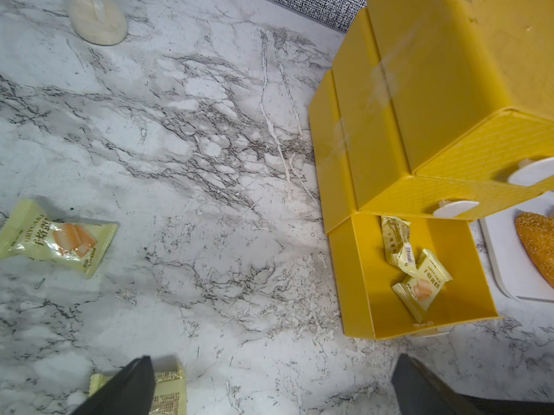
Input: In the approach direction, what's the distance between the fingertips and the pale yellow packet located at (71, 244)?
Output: The pale yellow packet located at (71, 244) is 5.4 in ahead.
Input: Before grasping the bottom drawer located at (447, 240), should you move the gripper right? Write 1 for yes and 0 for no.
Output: 1
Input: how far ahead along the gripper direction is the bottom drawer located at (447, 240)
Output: 10.0 in.
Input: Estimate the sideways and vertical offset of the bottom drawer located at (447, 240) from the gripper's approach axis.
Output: The alignment correction needed for the bottom drawer located at (447, 240) in the gripper's own frame is 9.9 in to the right and 3.8 in down.
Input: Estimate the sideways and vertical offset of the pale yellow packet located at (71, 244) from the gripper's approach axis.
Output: In gripper coordinates, pointing the fingers straight at the pale yellow packet located at (71, 244) calls for a shift of 7.1 in to the left and 1.3 in down.
